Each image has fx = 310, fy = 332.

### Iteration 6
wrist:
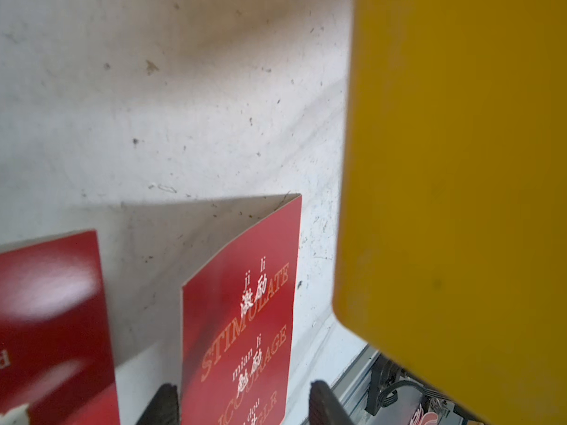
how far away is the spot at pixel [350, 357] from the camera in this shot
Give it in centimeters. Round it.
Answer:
Around 29 centimetres.
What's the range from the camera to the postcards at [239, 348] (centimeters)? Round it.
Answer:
Around 14 centimetres.
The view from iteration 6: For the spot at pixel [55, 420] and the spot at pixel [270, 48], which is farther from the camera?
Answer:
The spot at pixel [270, 48].
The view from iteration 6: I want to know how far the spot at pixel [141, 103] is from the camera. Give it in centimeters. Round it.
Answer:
Around 8 centimetres.

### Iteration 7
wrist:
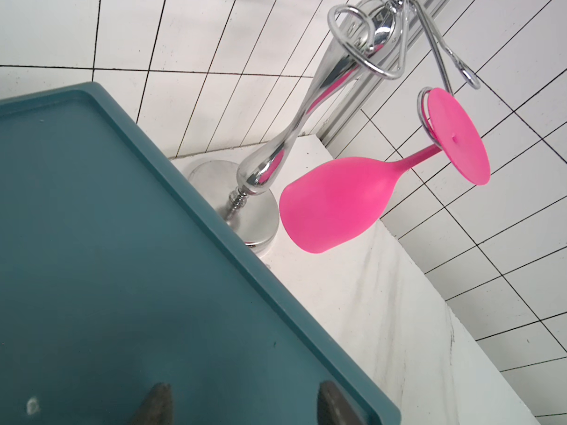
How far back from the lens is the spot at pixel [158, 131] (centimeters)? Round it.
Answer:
Around 39 centimetres.
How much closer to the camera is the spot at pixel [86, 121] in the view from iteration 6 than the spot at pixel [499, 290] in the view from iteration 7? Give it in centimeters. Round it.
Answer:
53 centimetres.
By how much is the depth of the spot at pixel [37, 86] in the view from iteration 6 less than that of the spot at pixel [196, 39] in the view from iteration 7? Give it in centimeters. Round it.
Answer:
27 centimetres.
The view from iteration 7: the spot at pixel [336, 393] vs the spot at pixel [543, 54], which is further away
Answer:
The spot at pixel [543, 54].
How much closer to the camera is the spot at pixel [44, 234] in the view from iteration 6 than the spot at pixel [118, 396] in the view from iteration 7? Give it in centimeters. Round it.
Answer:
2 centimetres.
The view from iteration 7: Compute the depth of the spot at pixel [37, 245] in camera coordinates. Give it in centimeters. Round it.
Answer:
Around 10 centimetres.
